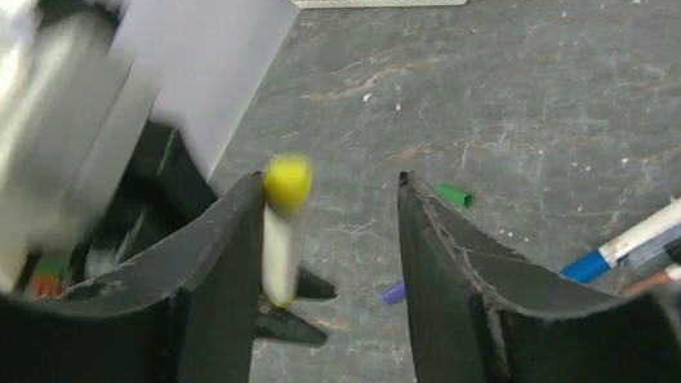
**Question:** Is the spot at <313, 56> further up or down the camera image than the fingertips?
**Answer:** up

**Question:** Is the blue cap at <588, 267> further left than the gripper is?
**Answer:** no

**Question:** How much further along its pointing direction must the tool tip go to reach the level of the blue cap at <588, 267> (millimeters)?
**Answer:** 79 mm

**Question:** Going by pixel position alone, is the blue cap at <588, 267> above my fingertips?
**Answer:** no

